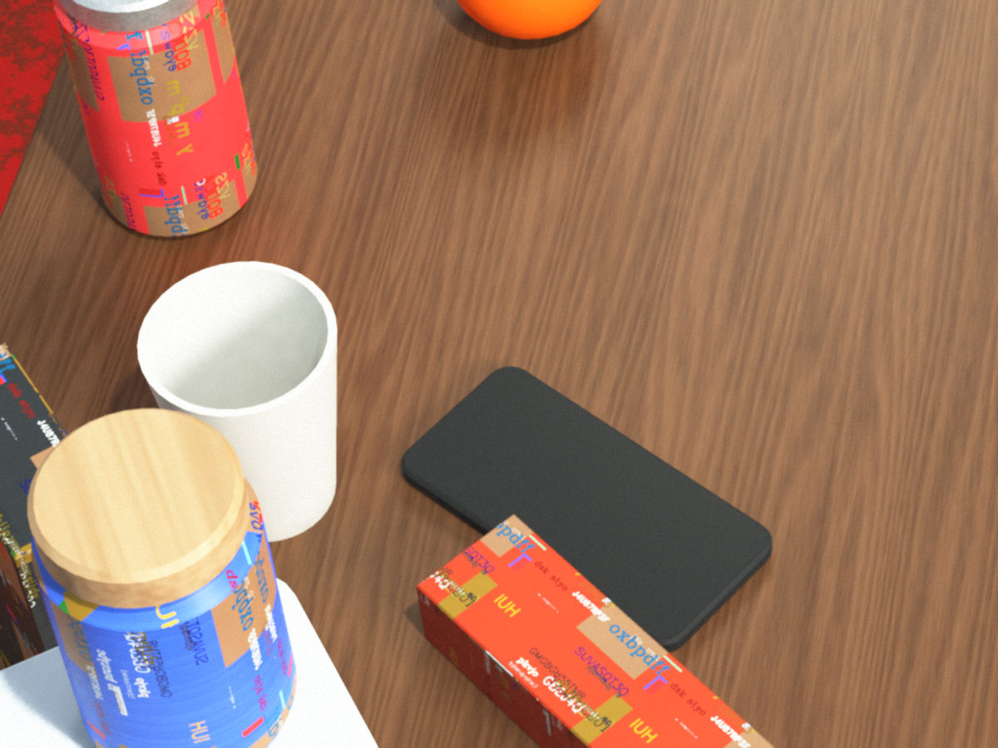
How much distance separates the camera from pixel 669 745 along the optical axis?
1.15 metres

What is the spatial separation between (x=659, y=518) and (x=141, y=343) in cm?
21.1

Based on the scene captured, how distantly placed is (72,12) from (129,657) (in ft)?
1.64

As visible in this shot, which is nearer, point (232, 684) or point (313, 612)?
point (232, 684)

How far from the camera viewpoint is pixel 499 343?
1.32 meters

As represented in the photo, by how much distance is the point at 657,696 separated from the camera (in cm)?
116.3

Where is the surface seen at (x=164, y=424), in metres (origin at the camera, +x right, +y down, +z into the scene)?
(-0.087, 0.013, 0.838)

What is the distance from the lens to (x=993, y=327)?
1304 mm

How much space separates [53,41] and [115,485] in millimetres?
1541

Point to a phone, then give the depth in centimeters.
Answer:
[590, 502], 125.4 centimeters

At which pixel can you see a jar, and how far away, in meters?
(161, 585), 0.812 meters

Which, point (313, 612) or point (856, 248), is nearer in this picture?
point (313, 612)

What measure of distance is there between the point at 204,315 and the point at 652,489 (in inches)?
7.37

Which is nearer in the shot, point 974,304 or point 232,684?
point 232,684

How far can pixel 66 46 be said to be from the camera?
1298 millimetres

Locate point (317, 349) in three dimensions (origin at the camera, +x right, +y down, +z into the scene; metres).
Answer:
(-0.070, -0.009, 1.239)

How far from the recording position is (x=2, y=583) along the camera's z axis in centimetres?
108.8

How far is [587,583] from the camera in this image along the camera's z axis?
119.7 cm

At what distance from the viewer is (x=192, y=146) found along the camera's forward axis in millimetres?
1324
